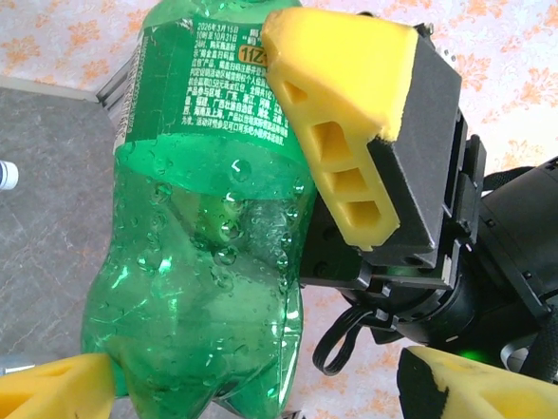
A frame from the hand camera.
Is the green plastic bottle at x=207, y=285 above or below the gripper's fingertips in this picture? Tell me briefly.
The green plastic bottle at x=207, y=285 appears above the gripper's fingertips in the picture.
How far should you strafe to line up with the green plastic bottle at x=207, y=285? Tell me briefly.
It comes to 0.011 m to the left.
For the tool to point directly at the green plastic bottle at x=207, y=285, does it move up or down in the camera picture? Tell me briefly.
Up.
